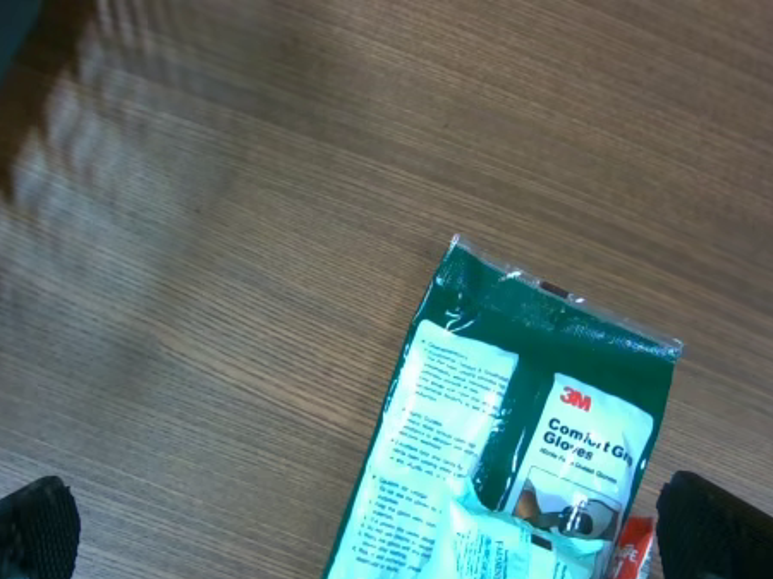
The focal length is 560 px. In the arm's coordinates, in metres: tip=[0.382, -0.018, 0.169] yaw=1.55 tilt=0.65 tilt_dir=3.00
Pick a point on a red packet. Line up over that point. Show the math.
Red packet: pixel (629, 569)
Where the gripper would land: (332, 449)
Offset right in the picture ≈ 0.134 m
Offset up in the picture ≈ -0.051 m
Picture right, in the arm's axes = (cos(yaw), sin(yaw)) = (cos(1.55), sin(1.55)) = (0.021, 1.000)
Picture up, in the arm's axes = (-sin(yaw), cos(yaw)) = (-1.000, 0.021)
Move = offset right × picture right + offset up × picture up = 0.134 × (0.021, 1.000) + (-0.051) × (-1.000, 0.021) = (0.054, 0.133) m
Target = tip + move = (0.382, -0.018) + (0.054, 0.133) = (0.436, 0.115) m
Length of the move = √(0.054² + 0.133²) = 0.144 m
Lined up to begin with (within 0.02 m)? 0.144 ≥ 0.02, so no
